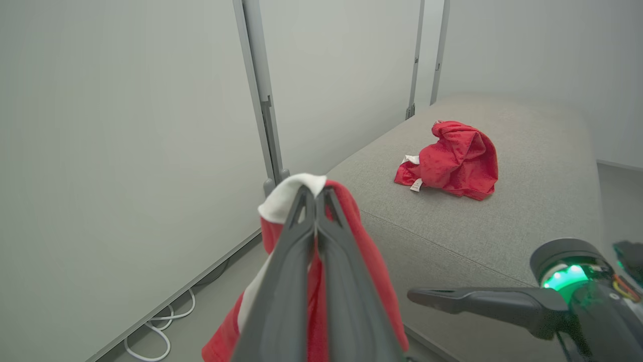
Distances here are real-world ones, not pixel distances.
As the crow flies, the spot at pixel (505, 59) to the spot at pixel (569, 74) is 10.6 inches.
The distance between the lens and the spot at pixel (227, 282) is 30.7 inches.
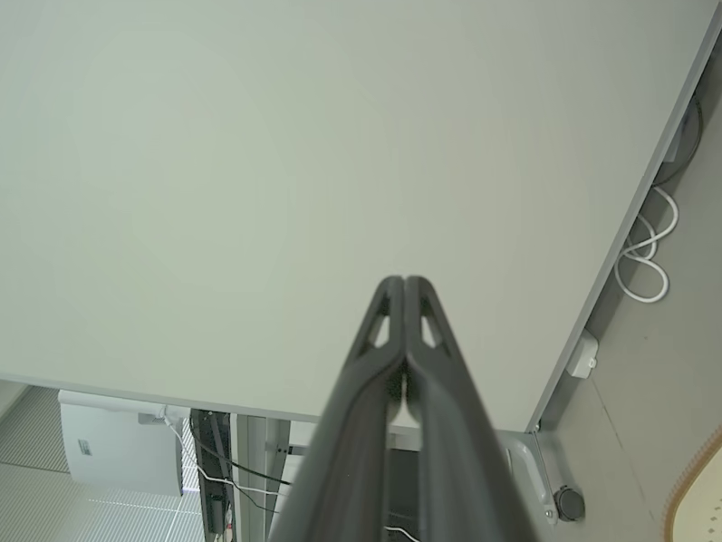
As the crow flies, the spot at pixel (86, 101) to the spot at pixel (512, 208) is 26.4 inches.
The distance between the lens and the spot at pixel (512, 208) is 28.6 inches.
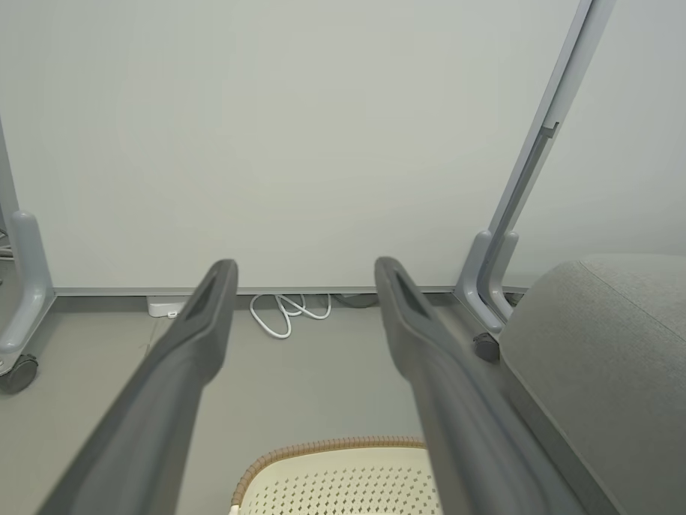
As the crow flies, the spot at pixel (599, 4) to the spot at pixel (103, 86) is 35.1 inches.
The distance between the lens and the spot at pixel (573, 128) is 31.7 inches.
